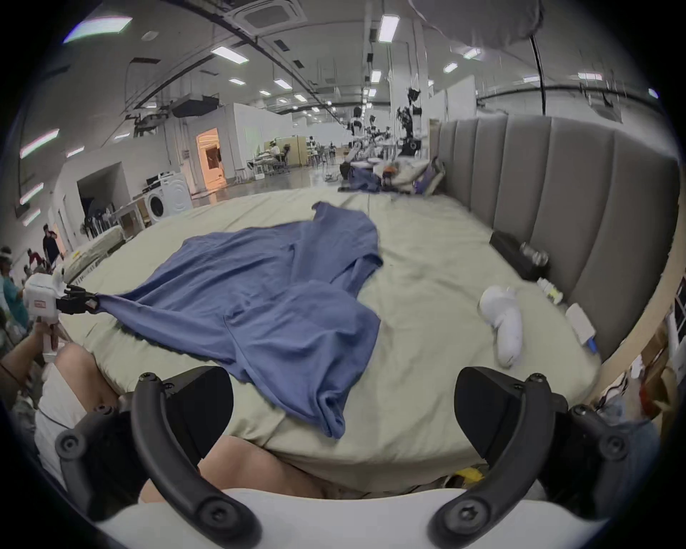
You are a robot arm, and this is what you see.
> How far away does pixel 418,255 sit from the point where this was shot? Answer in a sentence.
The camera is 38.6 centimeters from pixel 418,255.
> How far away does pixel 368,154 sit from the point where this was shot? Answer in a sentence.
The camera is 417.9 centimeters from pixel 368,154.
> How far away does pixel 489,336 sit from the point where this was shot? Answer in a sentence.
The camera is 21.7 centimeters from pixel 489,336.
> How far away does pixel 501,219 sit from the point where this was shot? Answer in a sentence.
The camera is 42.6 centimeters from pixel 501,219.
